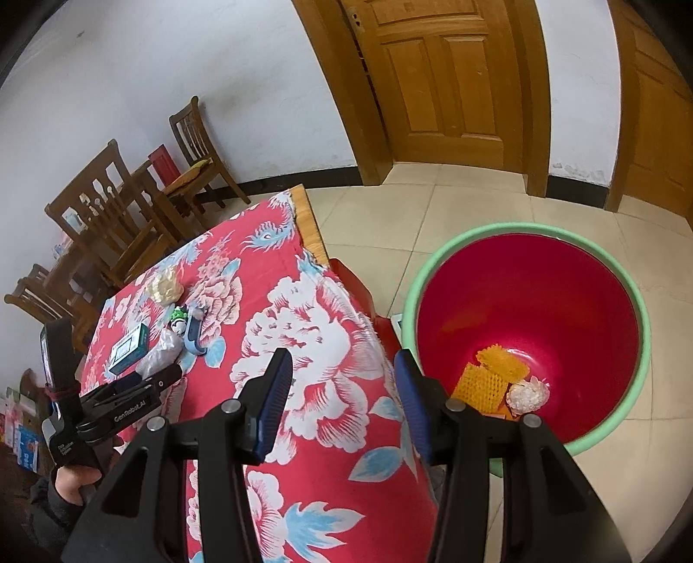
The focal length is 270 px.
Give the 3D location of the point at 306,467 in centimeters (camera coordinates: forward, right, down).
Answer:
(15.4, -2.6, 12.7)

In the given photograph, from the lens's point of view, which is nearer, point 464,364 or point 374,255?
point 464,364

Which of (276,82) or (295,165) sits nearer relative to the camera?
(276,82)

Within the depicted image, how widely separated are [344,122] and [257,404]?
136.8cm

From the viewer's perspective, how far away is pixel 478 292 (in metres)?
0.309

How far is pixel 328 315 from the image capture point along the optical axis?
233 millimetres

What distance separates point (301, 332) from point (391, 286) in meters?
0.746

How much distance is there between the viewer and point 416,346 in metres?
0.218

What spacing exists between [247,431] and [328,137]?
147.8 centimetres

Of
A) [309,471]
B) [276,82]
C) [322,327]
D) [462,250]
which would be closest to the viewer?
[309,471]

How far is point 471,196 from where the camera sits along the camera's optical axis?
43.55 inches

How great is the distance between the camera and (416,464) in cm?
15.1

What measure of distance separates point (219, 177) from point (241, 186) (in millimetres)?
212

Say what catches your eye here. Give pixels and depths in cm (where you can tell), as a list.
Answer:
- red bin (628,303)
- white wad (526,396): 29.9 cm

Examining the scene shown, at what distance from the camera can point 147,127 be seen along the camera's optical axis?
161.0 cm

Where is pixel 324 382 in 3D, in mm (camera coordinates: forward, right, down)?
(195, -15, 73)

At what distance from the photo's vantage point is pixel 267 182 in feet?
5.698

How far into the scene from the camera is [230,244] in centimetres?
38.2
